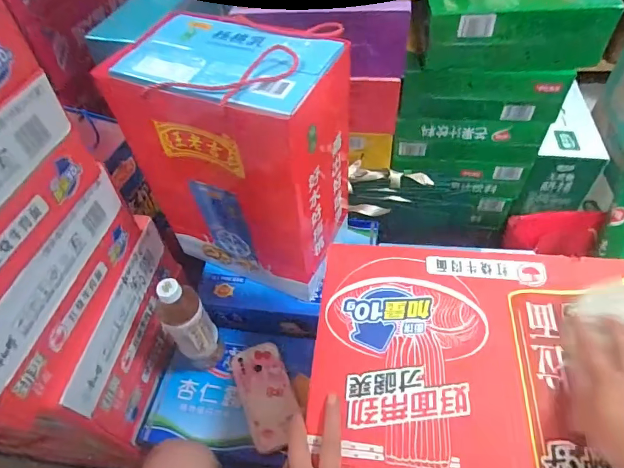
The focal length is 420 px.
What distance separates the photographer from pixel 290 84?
0.467 metres

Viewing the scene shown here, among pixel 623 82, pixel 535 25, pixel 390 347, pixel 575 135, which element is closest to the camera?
pixel 390 347

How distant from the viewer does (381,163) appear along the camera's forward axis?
0.840 meters

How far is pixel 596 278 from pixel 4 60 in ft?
2.220

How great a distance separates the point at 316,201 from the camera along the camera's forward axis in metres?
0.586

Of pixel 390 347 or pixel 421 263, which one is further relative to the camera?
pixel 421 263

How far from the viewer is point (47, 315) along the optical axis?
48.7cm

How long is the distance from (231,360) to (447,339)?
15.13 inches

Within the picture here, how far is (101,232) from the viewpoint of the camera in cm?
56.6

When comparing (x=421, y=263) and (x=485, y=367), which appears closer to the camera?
(x=485, y=367)

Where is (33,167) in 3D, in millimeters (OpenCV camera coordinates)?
(-294, -70, 441)

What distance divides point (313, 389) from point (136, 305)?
336mm

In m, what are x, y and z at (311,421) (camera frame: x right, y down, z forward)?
(-0.001, 0.194, 0.439)

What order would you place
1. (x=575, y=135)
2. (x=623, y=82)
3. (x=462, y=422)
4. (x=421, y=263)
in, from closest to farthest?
1. (x=462, y=422)
2. (x=421, y=263)
3. (x=575, y=135)
4. (x=623, y=82)

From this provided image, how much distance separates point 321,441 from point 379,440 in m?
0.058

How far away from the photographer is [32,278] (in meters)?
0.459

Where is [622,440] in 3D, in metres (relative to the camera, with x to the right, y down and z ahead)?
(0.259, 0.173, 0.360)

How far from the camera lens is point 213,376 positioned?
2.324 ft

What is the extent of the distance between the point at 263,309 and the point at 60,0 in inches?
27.12

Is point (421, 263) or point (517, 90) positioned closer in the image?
point (421, 263)

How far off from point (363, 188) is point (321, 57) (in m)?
0.368

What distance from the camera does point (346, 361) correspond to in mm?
477

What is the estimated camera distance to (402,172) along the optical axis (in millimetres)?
841
